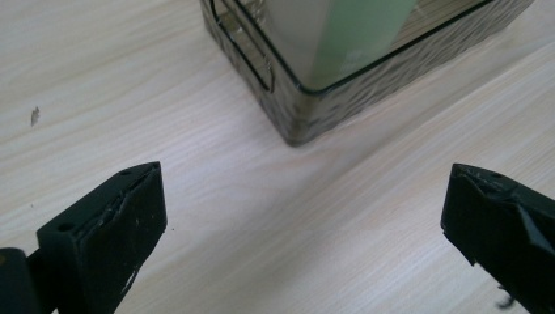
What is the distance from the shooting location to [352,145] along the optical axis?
0.222 m

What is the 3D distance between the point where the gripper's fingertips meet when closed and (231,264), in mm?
105

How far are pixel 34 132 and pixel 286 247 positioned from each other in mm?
206

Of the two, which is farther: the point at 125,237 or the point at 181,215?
the point at 181,215

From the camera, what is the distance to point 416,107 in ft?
0.778

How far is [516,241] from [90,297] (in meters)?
0.094

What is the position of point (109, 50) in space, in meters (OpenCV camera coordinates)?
(-0.145, -0.092, 0.242)

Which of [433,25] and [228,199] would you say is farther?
[433,25]

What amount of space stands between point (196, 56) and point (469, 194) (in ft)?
0.749

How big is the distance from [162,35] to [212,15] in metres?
0.063

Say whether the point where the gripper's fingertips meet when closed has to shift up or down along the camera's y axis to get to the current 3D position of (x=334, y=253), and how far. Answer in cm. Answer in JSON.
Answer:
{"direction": "down", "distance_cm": 5.8}

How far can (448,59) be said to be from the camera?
245 millimetres

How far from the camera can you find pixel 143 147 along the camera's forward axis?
0.213 meters

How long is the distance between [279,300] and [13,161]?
212 millimetres

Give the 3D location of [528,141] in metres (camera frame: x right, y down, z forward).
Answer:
(0.206, -0.013, 0.231)

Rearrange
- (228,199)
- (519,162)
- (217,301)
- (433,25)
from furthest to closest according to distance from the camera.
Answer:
(433,25)
(519,162)
(228,199)
(217,301)

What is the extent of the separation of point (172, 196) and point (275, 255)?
0.083m

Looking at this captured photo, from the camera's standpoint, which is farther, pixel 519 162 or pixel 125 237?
pixel 519 162

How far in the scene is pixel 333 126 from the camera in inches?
8.68

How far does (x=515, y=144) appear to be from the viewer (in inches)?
9.03

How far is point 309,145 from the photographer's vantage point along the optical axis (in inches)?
8.67

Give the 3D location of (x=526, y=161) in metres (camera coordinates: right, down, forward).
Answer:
(0.199, 0.003, 0.225)

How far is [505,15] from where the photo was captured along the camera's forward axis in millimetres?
226

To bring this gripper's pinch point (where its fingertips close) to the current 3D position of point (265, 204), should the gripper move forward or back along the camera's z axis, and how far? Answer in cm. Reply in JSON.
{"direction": "forward", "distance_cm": 8.9}

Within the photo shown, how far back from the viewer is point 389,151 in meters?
0.222

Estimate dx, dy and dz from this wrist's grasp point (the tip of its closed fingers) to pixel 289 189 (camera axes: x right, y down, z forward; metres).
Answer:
(-0.001, 0.016, 0.094)

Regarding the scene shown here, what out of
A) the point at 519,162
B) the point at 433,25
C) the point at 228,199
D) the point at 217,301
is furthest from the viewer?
the point at 433,25
